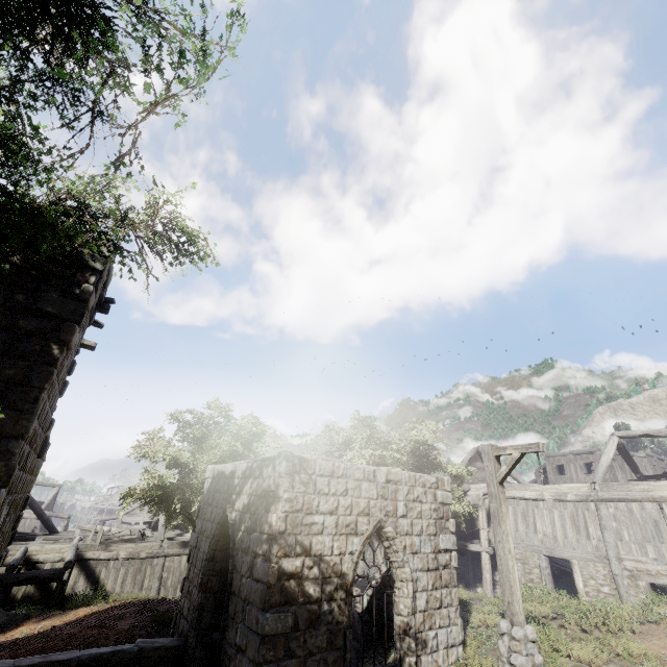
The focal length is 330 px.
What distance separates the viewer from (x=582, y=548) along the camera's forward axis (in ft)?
51.7

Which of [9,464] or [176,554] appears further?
[176,554]

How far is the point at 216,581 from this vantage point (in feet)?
30.7

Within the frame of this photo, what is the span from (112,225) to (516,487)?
2218 cm

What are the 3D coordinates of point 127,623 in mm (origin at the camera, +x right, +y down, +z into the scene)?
(-7329, 10335, 11875)

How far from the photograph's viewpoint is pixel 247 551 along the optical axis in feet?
25.9

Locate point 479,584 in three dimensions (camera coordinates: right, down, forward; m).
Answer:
(8.25, 14.12, 18.78)

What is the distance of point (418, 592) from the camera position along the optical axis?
342 inches

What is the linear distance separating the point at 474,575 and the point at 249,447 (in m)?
14.9

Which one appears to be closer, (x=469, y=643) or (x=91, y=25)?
(x=91, y=25)

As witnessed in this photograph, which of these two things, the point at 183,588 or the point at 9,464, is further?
the point at 183,588

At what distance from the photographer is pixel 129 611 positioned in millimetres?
13352

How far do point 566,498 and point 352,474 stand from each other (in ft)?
48.1

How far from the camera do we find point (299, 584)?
23.2 ft

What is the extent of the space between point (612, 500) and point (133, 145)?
21.4 metres

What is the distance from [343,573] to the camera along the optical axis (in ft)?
25.2

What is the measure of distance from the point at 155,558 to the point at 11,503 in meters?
18.2

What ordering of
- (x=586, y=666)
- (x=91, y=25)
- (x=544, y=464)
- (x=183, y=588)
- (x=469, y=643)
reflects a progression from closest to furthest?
(x=91, y=25) < (x=586, y=666) < (x=469, y=643) < (x=183, y=588) < (x=544, y=464)

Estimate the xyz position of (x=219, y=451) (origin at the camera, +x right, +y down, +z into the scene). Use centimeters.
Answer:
(-506, 524, 1478)

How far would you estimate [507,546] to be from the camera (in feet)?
24.4

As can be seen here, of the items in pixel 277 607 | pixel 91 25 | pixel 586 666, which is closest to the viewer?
pixel 91 25

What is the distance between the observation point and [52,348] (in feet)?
19.7

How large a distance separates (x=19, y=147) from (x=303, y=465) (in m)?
7.31
